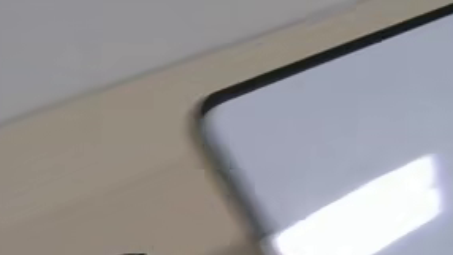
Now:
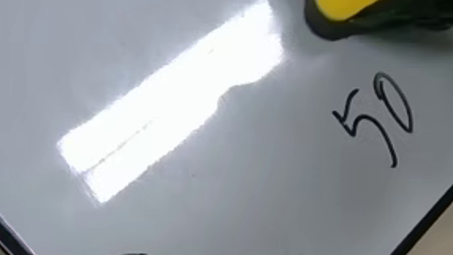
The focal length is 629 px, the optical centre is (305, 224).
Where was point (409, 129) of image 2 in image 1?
out of view
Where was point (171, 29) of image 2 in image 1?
out of view
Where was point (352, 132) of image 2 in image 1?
out of view
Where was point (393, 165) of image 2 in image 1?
out of view
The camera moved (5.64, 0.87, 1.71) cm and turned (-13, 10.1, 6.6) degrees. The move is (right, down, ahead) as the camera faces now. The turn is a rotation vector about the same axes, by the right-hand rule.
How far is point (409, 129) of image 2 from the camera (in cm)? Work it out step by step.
In image 1: out of view, so can't triangulate
Estimated depth ≈ 23.8 cm
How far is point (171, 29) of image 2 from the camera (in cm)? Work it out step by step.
In image 1: out of view, so can't triangulate
Estimated depth ≈ 20.3 cm
